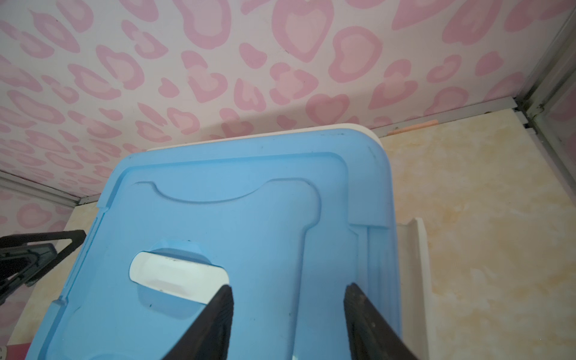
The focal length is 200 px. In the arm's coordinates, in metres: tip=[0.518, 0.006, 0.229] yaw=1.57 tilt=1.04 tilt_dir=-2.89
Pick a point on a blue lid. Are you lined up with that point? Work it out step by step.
Blue lid: at (277, 208)
Where the gripper would land if lowered vertically: (306, 297)
Error right in the picture ≈ -0.019 m
Error up in the picture ≈ 0.057 m
Picture right, in the arm's axes = (cos(yaw), sin(yaw)) = (cos(1.57), sin(1.57)) = (0.001, 1.000)
Picture up, in the arm's axes = (-sin(yaw), cos(yaw)) = (-1.000, 0.001)
Move = error right × picture right + error up × picture up = -0.019 × (0.001, 1.000) + 0.057 × (-1.000, 0.001) = (-0.057, -0.019) m
New position = tip + move = (0.518, 0.006) + (-0.057, -0.019) = (0.461, -0.013) m
Length of the move = √((-0.057)² + (-0.019)²) = 0.060 m
Lined up (within 0.02 m)? 0.060 ≥ 0.02, so no
